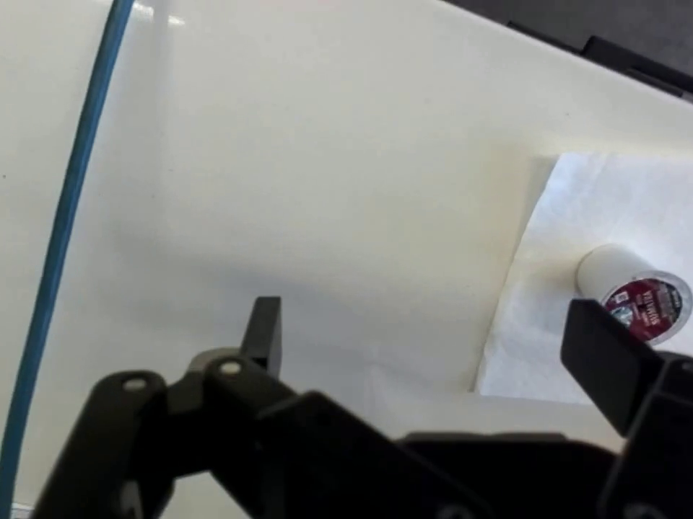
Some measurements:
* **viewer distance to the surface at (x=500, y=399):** 14.9 inches
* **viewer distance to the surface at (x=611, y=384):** 5.4 inches
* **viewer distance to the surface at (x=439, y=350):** 14.2 inches
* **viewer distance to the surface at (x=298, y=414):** 3.6 inches
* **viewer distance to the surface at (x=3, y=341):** 14.3 inches
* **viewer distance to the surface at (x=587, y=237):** 12.7 inches
